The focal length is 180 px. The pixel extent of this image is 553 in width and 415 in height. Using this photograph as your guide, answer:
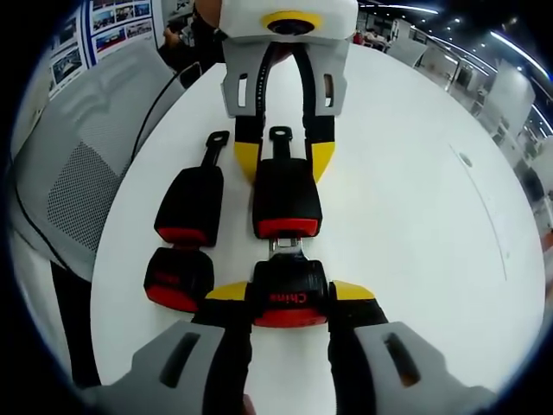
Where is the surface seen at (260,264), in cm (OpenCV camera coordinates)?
(-1.4, 4.1, 12.2)

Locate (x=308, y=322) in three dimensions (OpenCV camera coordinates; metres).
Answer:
(0.017, 0.073, 0.097)

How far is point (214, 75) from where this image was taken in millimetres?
386

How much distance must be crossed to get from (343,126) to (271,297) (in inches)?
9.65

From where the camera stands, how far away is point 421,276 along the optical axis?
0.13 meters

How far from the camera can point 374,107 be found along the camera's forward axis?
28.6cm

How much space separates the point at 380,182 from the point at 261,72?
0.17 m

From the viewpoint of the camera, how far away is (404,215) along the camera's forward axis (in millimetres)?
165

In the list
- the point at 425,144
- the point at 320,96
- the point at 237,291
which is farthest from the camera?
the point at 425,144

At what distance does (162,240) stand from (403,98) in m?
0.56

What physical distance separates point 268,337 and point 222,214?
11.2cm

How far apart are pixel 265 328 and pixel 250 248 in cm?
6.6

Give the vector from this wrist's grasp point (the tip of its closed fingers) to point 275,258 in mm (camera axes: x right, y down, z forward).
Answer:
(-8, -25, 0)

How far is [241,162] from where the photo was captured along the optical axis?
149 millimetres

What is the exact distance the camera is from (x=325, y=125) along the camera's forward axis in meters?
0.14

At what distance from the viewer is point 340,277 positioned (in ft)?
0.44

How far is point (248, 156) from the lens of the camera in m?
0.14

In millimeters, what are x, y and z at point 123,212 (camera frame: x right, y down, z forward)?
(-189, 7, 159)

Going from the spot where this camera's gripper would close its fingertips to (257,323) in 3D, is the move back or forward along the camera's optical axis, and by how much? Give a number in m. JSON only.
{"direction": "back", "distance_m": 0.026}

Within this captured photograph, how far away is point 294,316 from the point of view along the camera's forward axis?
0.317ft

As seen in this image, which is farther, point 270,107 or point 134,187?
point 270,107

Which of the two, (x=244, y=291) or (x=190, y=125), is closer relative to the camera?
(x=244, y=291)

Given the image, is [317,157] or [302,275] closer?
[302,275]

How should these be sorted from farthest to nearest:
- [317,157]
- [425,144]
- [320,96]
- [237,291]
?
[425,144] → [317,157] → [320,96] → [237,291]

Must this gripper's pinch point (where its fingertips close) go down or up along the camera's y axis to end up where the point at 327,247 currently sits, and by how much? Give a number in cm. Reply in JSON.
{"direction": "up", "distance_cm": 2.7}

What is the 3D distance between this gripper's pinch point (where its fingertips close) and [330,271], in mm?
38

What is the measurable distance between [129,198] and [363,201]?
27.3cm
